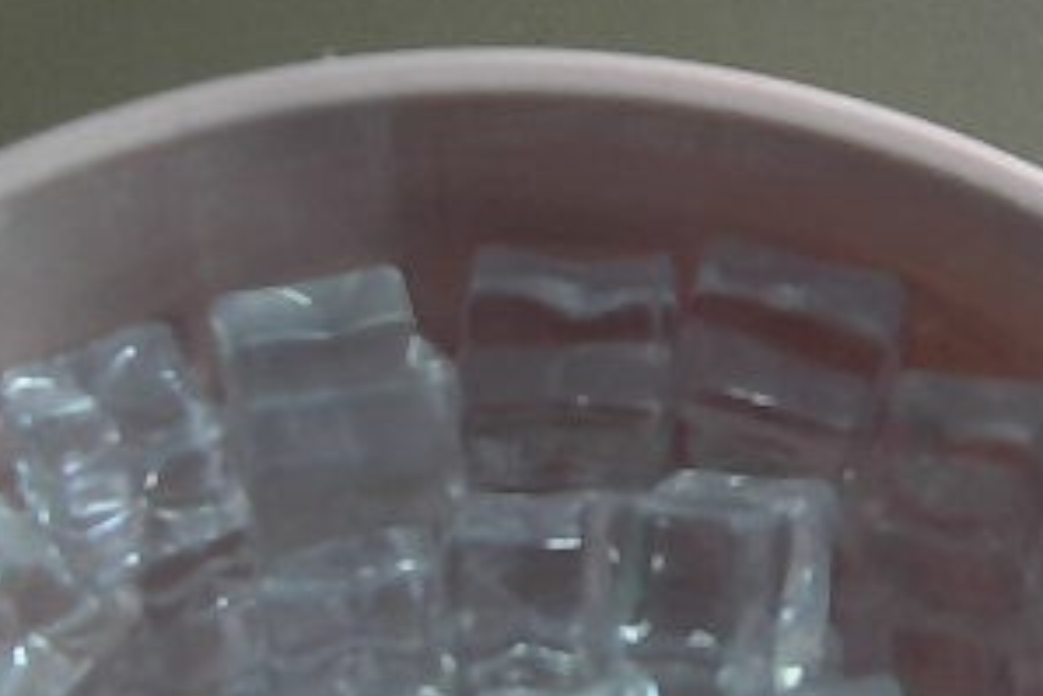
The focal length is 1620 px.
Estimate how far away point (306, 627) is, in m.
0.175
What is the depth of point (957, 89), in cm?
22.6
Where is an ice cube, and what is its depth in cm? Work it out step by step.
Position in the image: (785, 348)
Opposite edges: (758, 468), (808, 261)
Size in pixels = √((808 - 758)² + (468 - 261)²) = 213 px
Physical size ≈ 2.4 cm
Distance = focal length × physical size / size in pixels = 1620 × 2.4 / 213 = 18.3 cm
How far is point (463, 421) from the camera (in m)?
0.177
